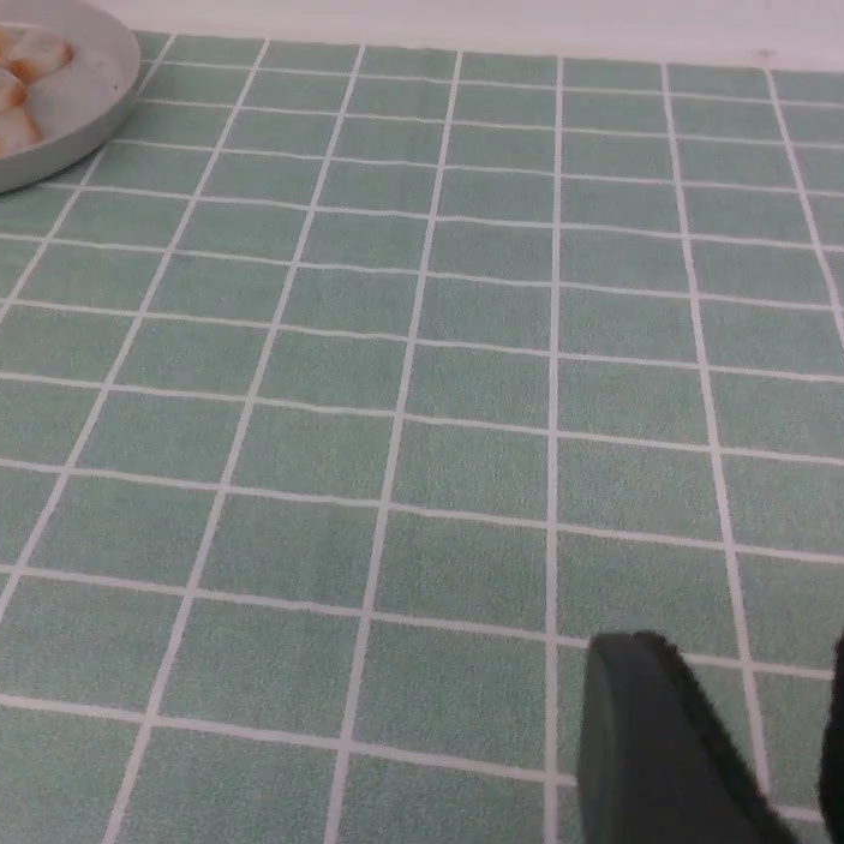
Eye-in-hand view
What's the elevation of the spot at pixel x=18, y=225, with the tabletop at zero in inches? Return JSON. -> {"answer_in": 0.0}
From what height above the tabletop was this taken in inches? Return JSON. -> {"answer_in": 9.1}
